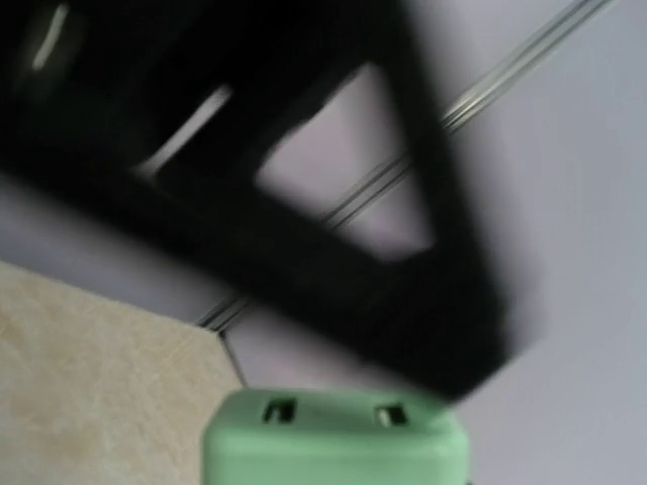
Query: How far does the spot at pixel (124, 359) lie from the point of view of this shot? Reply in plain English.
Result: About 59.0 cm.
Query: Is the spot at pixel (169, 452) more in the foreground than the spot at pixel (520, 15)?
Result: Yes
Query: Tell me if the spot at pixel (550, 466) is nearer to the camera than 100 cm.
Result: Yes
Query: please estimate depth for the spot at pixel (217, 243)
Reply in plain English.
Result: About 5.9 cm from the camera.
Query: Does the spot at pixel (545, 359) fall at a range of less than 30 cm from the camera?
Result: No
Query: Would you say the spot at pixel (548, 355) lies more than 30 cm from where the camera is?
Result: Yes
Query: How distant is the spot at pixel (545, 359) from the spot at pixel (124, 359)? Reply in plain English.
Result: About 52.6 cm, straight-line.
